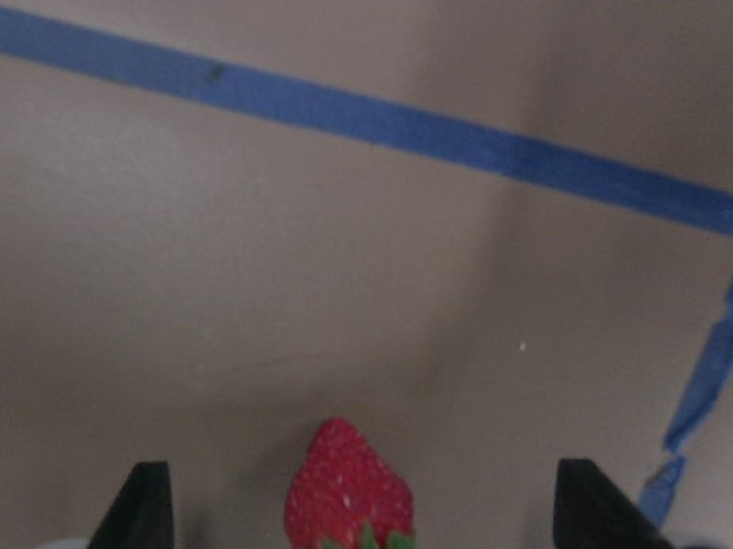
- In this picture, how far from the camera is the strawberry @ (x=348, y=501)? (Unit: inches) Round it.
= 6
